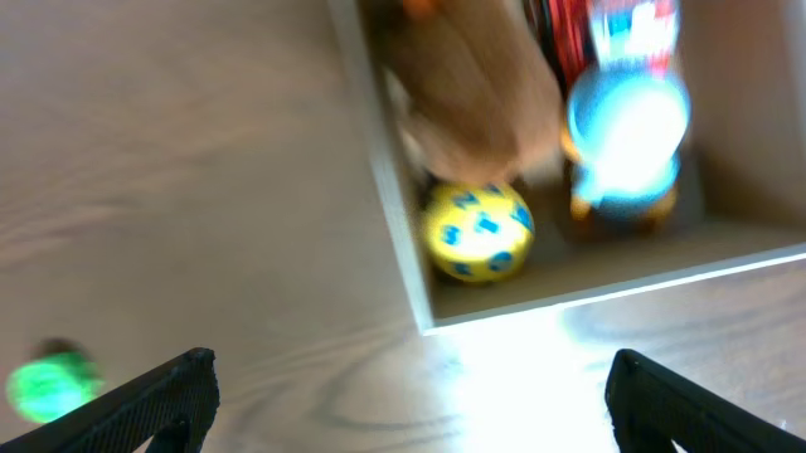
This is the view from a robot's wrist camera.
Question: How much further along its pointing direction must the tool tip go to reach the level of the ball at <476, 218>? In inches, please. Tell me briefly.
Answer: Roughly 5.3 inches ahead of the tips.

Question: Is my end effector aligned on the ball at <476, 218> inside 0.98 inches? True or false?
Answer: false

